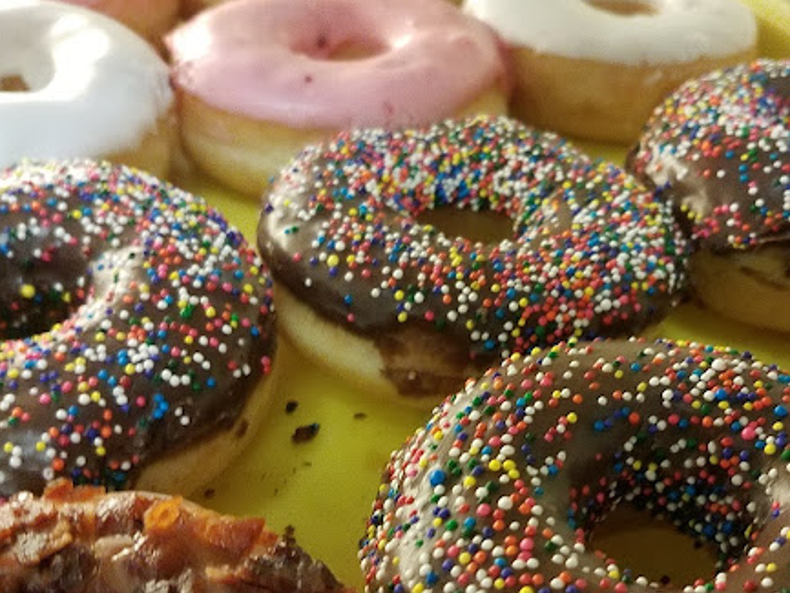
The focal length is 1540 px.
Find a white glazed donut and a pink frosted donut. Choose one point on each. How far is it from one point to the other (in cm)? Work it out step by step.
White glazed donut: pixel (606, 37), depth: about 42.4 cm
Pink frosted donut: pixel (325, 73), depth: about 39.8 cm
Difference across the image: about 7.6 cm
Depth difference = 42.4 - 39.8 = 2.6 cm
Distance = sqrt(difference across the image^2 + depth difference^2) = sqrt(7.6^2 + 2.6^2) = 8.0 cm
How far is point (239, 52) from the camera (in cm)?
40.1
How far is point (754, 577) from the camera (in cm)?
28.5
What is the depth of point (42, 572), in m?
0.277
